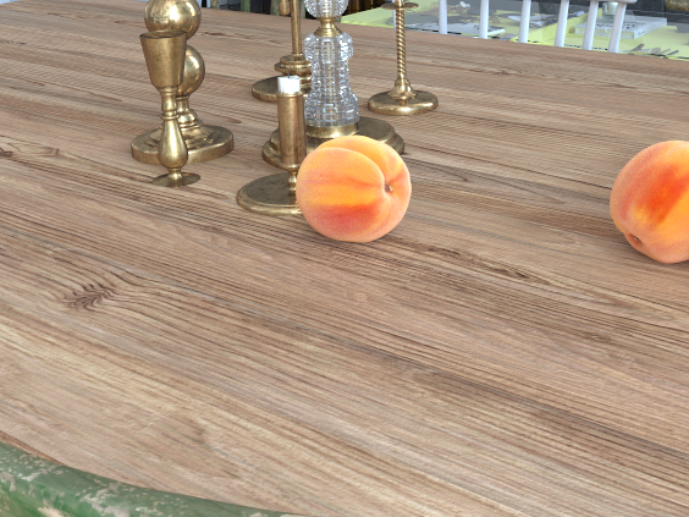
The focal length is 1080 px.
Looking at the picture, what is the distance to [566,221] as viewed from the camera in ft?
2.81

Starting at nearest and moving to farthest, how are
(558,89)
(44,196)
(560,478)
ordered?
(560,478) → (44,196) → (558,89)

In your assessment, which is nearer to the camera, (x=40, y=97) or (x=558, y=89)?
(x=558, y=89)

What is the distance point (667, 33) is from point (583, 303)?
9.77 m

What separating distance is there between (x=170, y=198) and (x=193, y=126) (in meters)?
0.14

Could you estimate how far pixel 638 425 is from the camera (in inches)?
22.7

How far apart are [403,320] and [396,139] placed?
1.25 feet

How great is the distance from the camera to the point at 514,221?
0.86 metres

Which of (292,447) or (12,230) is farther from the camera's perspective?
(12,230)

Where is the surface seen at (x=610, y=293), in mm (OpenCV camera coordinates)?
(179, 24, 728)

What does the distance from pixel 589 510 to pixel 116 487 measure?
23cm

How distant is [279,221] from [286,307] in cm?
17

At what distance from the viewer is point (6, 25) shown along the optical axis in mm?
1824

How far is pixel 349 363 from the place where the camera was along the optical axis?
656 millimetres

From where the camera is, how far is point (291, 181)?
0.93 meters

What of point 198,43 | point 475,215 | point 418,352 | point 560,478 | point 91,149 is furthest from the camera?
point 198,43

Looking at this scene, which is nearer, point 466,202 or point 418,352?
point 418,352

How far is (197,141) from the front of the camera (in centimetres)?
106

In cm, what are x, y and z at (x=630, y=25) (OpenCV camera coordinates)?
(270, -217, 983)

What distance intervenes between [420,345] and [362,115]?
551 millimetres

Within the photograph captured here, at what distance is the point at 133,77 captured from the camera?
4.63 ft

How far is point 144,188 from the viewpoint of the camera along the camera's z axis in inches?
38.7

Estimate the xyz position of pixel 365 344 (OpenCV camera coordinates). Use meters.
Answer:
(0.01, 0.05, 0.68)
